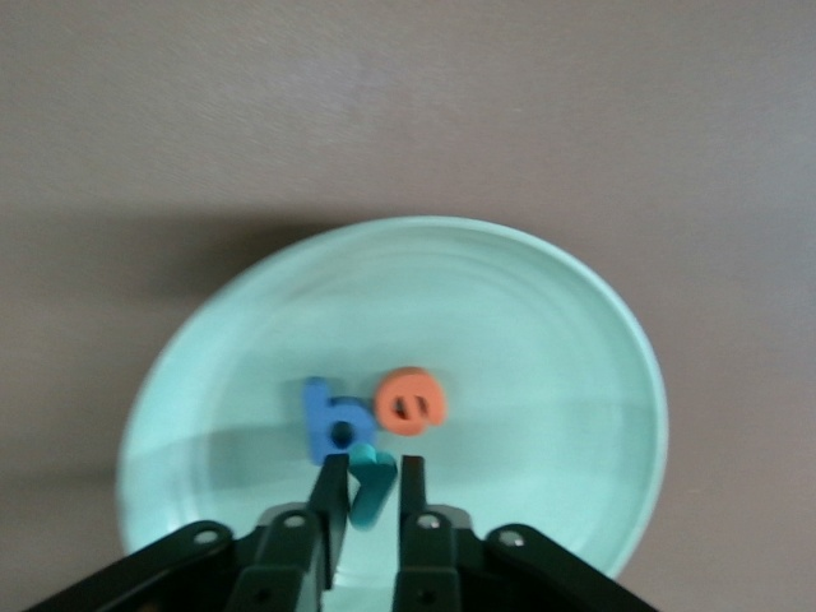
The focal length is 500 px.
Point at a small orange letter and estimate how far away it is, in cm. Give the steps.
Pixel: (409, 398)
Edge pixels: (375, 401), (444, 401)
Span in pixels = 444 - 375 = 69 px
Real span: about 2.6 cm
Depth = focal length * real span / span in pixels = 500 * 2.6 / 69 = 18.8 cm
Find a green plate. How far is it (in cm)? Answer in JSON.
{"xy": [551, 443], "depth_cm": 20.4}
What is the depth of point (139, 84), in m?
0.154
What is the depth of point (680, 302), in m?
0.207
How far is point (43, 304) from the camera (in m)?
0.165
